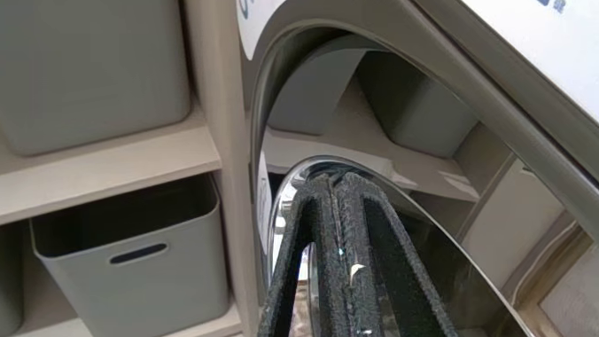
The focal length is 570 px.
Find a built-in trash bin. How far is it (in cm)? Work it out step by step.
Position in the image: (128, 247)
Edge pixels: (60, 287), (221, 245)
Span in pixels = sqrt((221 - 60)^2 + (287 - 245)^2) = 166 px
Actual span: about 23.9 cm
Distance = focal length * actual span / span in pixels = 570 * 23.9 / 166 = 82.1 cm
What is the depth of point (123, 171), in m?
0.714
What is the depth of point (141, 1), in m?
0.609
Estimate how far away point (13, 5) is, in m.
0.566
